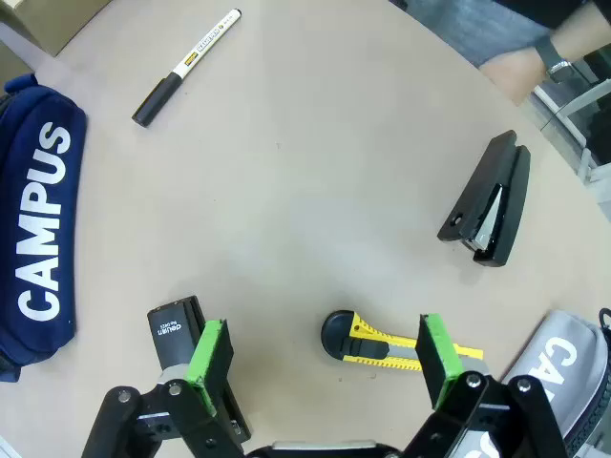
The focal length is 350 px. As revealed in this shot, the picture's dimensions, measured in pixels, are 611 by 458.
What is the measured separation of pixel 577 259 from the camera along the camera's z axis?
0.289 metres

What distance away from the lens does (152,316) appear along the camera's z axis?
0.205 metres

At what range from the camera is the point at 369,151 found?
0.884 feet

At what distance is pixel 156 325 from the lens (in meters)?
0.202

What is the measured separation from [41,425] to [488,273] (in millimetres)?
427

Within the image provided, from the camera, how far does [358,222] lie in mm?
261

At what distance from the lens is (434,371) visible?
0.109m

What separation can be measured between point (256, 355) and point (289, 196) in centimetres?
12.2

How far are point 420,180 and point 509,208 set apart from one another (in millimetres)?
82

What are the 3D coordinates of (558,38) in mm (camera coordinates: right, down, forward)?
(303, -237, 281)

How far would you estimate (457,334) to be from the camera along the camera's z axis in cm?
26.2

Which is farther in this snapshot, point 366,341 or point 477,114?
point 477,114

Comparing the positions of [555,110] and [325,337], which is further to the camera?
[555,110]

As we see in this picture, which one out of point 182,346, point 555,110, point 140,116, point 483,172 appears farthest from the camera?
point 555,110

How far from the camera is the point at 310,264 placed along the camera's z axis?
25.4 centimetres

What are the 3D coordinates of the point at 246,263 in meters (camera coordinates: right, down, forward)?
(-0.043, 0.021, 0.248)

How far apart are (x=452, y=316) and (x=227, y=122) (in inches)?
9.51
